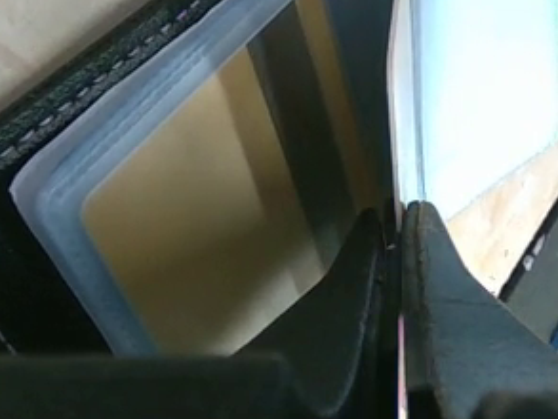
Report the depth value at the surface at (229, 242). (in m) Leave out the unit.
0.140
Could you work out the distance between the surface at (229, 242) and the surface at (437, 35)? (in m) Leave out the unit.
0.064
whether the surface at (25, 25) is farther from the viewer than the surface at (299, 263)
No
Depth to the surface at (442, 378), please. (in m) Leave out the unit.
0.074
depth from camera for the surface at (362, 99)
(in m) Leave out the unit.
0.158
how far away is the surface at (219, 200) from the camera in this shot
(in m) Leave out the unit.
0.136
